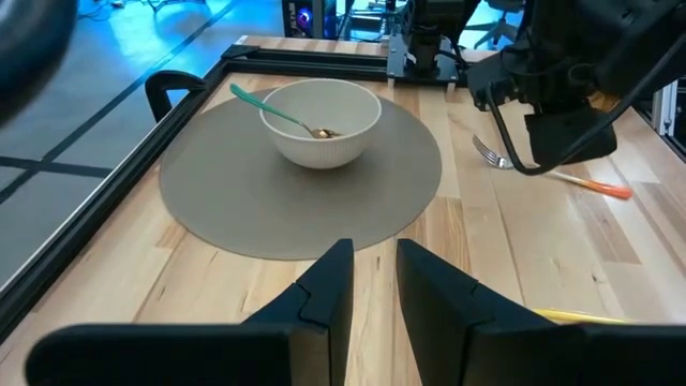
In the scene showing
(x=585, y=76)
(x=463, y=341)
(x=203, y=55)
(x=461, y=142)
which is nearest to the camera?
(x=463, y=341)

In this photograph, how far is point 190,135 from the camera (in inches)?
19.87

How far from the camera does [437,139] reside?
509mm

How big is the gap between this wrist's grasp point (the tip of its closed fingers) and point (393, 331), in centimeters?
21.9

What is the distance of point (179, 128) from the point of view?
0.514 metres

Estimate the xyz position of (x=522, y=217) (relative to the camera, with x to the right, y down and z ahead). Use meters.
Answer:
(0.206, 0.024, 0.401)

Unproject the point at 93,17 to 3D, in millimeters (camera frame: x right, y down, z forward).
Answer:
(-2494, -1772, 3402)

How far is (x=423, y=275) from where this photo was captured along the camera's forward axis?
0.259 ft

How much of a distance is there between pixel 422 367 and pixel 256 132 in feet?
1.558

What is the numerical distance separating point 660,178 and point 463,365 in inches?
22.12

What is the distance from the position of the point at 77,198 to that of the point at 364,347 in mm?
1840

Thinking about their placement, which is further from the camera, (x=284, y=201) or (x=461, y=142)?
(x=461, y=142)

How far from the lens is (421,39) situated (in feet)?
1.909

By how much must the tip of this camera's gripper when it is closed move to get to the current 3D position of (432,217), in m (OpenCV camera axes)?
(0.090, 0.005, 0.289)

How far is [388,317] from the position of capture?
0.311m

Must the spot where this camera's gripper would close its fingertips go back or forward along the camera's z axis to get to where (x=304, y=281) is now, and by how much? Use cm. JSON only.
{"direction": "back", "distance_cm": 3.5}

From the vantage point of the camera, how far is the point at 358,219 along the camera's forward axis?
39.3 centimetres

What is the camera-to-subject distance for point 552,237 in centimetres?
37.9

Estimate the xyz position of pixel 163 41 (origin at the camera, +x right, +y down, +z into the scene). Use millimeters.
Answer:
(-1600, -1365, 3025)

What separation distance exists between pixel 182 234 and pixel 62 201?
1.676 metres

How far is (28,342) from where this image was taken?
0.289m

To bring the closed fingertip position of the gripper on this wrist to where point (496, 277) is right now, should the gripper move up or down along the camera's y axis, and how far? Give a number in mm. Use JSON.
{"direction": "down", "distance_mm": 61}

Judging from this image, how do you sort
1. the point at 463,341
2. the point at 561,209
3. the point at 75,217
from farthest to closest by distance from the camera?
1. the point at 561,209
2. the point at 75,217
3. the point at 463,341

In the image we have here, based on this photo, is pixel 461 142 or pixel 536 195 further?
pixel 461 142

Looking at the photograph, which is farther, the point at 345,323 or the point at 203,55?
the point at 203,55

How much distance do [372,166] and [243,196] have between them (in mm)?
168

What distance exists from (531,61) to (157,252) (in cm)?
41.7
